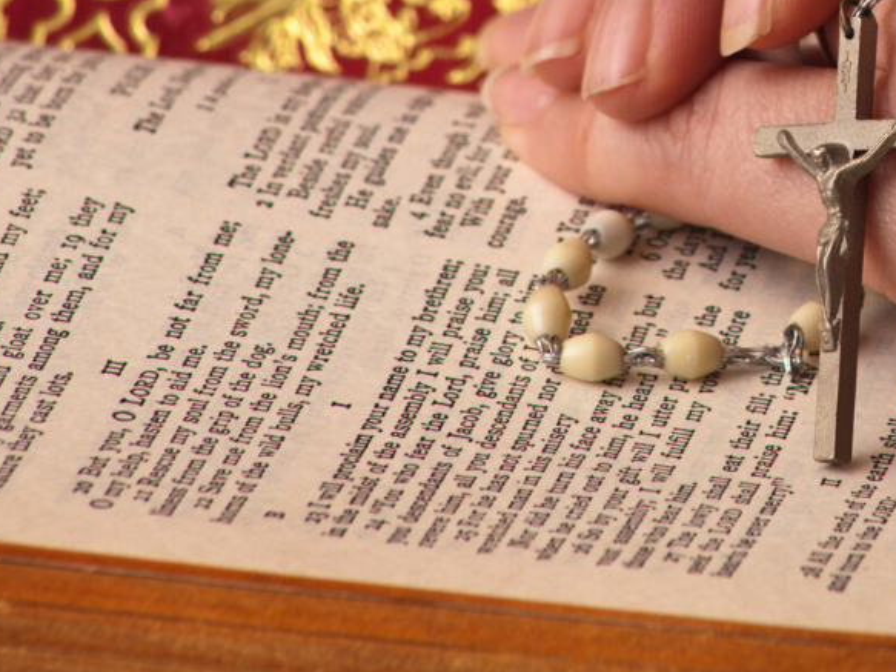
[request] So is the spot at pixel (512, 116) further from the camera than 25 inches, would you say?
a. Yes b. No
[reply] b. No
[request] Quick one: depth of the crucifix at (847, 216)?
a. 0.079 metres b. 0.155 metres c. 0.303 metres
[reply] c. 0.303 metres
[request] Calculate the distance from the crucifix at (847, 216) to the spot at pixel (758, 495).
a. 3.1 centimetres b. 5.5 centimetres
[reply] a. 3.1 centimetres
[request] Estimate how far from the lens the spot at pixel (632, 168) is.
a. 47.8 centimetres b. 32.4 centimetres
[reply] b. 32.4 centimetres
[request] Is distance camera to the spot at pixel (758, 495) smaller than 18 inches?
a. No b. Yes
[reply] b. Yes
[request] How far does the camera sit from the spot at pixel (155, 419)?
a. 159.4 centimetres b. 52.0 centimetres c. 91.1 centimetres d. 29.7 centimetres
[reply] d. 29.7 centimetres
